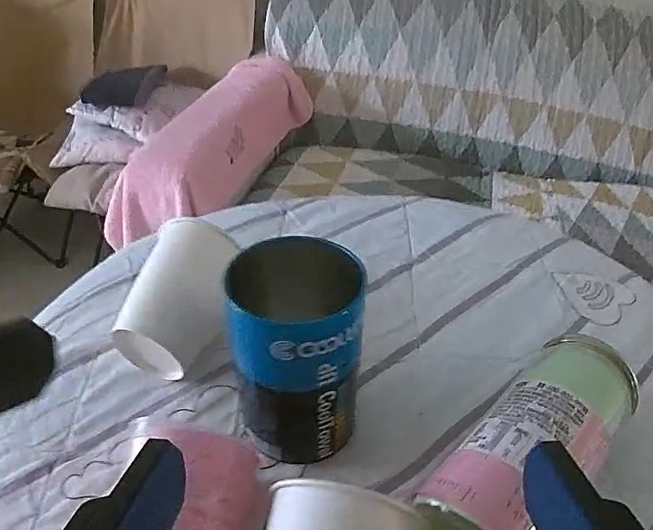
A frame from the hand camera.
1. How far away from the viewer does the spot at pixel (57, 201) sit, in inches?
The depth is 49.4 inches.
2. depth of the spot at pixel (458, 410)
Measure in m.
I'd estimate 0.296 metres.
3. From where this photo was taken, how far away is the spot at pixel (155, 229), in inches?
36.2 inches.
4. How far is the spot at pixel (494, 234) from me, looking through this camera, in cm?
That's 42.6 centimetres.
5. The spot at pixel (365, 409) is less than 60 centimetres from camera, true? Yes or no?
Yes.
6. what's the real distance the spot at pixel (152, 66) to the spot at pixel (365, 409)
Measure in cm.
About 133.2 centimetres apart.
